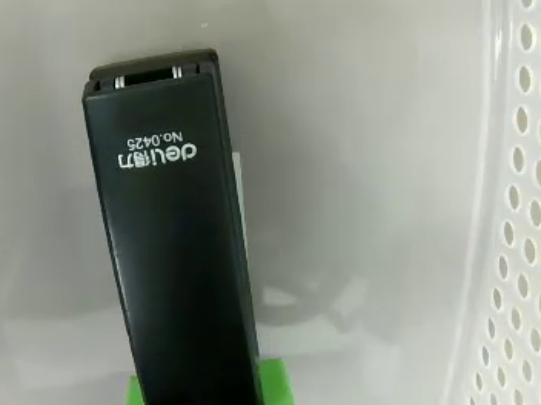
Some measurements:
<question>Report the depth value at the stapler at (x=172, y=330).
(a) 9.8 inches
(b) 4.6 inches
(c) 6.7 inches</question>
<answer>b</answer>
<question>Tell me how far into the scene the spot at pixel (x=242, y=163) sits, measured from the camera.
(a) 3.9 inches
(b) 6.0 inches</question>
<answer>b</answer>
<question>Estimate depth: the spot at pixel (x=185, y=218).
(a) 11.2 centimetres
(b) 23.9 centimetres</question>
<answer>a</answer>
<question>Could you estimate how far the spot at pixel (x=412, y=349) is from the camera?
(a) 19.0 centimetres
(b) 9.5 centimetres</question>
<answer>a</answer>
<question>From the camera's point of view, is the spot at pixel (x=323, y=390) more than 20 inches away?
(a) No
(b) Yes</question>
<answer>a</answer>
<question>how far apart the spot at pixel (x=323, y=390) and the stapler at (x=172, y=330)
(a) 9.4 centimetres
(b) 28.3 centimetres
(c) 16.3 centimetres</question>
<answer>a</answer>
